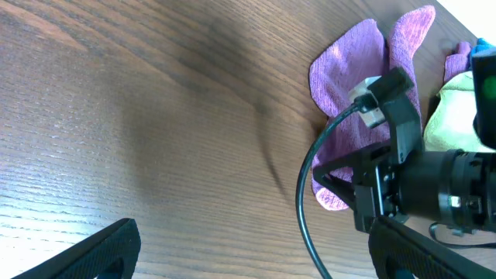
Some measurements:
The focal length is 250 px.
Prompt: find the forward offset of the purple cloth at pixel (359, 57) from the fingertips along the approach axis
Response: 30.4 centimeters

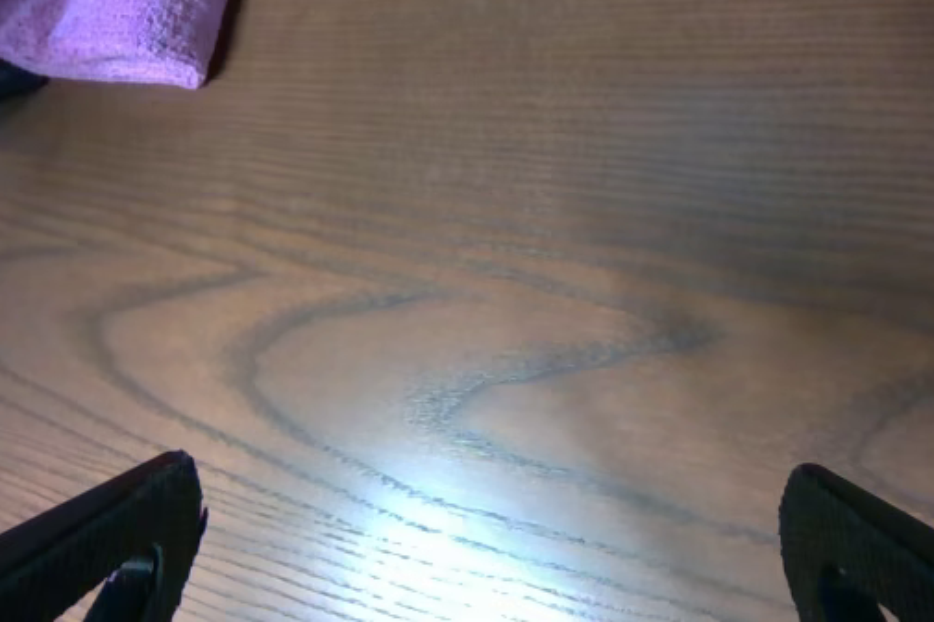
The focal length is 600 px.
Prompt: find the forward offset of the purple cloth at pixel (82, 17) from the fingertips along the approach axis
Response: 23.9 centimeters

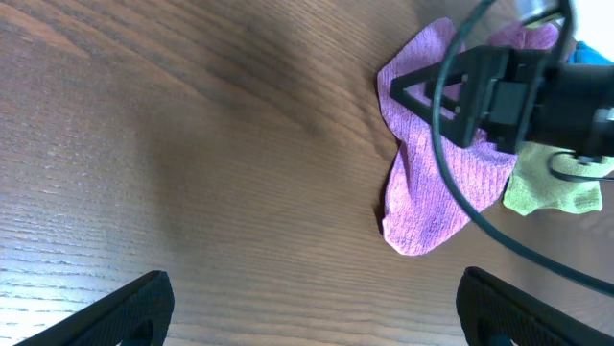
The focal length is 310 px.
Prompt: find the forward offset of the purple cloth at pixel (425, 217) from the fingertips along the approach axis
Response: 19.6 centimeters

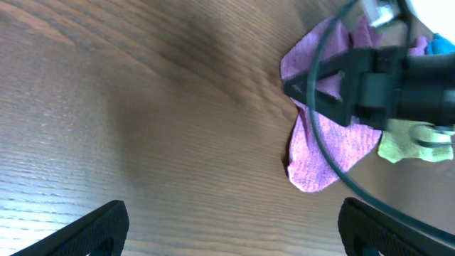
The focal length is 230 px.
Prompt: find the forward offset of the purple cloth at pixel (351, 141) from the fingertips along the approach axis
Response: 22.4 centimeters

